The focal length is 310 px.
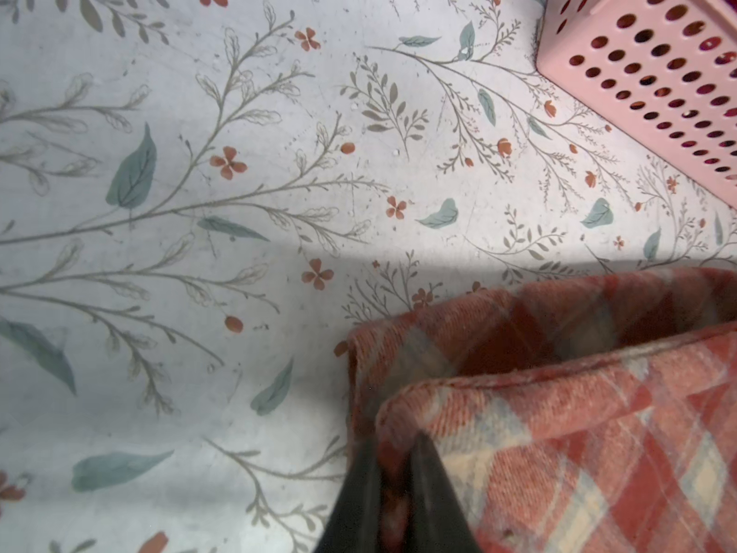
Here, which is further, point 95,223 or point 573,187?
point 573,187

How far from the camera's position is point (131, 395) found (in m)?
0.13

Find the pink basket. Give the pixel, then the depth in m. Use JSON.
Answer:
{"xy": [697, 110], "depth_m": 0.193}

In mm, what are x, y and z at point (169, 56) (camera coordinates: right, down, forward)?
(-88, -92, 145)

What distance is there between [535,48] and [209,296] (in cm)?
25.4

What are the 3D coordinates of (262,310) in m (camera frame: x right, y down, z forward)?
(-0.048, 0.015, 0.146)

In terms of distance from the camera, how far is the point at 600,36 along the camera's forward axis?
0.560 feet

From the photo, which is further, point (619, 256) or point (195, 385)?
point (619, 256)

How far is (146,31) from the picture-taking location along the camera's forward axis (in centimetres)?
14.4

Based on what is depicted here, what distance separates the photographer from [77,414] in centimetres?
12.6

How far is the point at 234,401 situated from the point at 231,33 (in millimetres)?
160

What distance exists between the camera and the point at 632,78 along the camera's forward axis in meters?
0.19

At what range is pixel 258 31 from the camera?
15.7 centimetres

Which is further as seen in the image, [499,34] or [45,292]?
[499,34]

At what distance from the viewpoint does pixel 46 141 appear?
13.1 cm

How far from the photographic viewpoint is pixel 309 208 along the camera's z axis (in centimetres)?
15.6

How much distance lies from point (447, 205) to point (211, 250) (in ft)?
0.41

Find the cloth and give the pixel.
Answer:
[620, 430]

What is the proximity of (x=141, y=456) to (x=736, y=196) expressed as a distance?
0.45 metres
